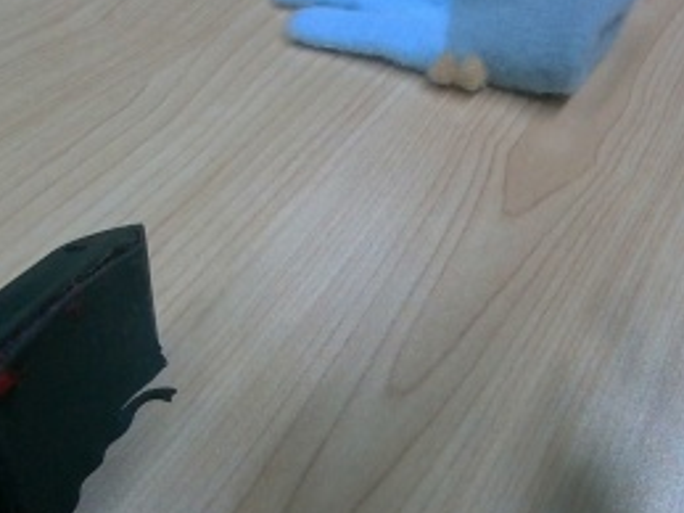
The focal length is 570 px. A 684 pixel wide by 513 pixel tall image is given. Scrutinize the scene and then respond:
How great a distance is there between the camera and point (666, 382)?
119mm

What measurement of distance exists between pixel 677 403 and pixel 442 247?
0.06 meters

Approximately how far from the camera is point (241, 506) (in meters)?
0.11

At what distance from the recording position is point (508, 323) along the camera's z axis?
0.13 m

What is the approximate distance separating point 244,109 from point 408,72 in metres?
0.06

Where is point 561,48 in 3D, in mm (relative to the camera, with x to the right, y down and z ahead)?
(65, -62, 165)

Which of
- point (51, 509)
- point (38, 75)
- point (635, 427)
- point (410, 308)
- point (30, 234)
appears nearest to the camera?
point (51, 509)

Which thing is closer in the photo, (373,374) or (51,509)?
(51,509)

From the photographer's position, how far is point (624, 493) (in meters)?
0.11

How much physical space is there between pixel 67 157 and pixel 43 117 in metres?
0.02

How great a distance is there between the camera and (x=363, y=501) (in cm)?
11.1

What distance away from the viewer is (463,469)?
4.44 inches

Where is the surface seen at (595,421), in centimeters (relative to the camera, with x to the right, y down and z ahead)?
(5.2, 3.4, 11.6)

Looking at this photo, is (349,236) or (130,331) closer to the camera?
(130,331)

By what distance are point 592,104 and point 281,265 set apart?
4.33 inches

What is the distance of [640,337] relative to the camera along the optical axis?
0.413ft

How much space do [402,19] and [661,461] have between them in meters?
0.15

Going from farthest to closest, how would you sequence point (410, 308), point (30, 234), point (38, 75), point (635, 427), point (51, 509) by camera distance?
1. point (38, 75)
2. point (30, 234)
3. point (410, 308)
4. point (635, 427)
5. point (51, 509)

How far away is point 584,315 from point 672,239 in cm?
3.5

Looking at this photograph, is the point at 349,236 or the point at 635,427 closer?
the point at 635,427

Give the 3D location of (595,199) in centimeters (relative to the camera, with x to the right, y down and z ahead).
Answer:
(6.9, -1.5, 15.1)

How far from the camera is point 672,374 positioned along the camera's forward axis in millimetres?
120

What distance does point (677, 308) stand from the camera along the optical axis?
12.9 centimetres
